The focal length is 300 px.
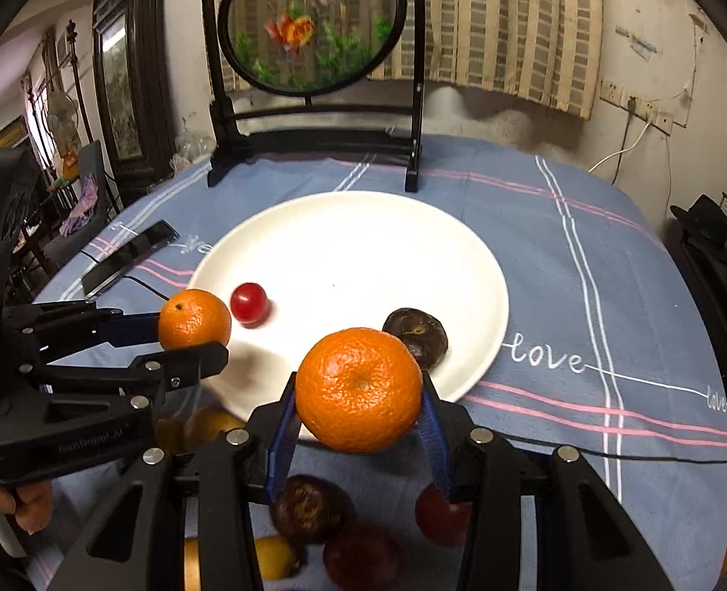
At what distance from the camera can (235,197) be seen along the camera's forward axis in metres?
0.388

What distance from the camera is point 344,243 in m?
0.289

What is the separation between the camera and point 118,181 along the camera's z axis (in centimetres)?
131.1

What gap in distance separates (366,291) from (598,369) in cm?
20.4

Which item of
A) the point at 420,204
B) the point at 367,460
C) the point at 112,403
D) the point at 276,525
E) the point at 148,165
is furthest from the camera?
the point at 148,165

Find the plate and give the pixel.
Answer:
[366,229]

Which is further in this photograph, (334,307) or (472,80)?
(472,80)

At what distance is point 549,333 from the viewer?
209 mm

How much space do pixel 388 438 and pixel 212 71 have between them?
0.572 metres

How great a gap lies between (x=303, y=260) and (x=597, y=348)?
27.5cm

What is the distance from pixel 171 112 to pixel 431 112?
1307 millimetres

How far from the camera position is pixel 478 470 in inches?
2.43

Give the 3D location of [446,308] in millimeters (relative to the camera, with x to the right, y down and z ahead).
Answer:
(65, 10, 229)

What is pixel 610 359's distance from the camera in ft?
0.597

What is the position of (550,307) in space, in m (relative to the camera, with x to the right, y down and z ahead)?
(0.163, 0.010, 0.226)

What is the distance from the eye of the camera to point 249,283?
0.220 metres

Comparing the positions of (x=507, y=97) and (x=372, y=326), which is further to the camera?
(x=507, y=97)

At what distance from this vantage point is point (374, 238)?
29.0 cm
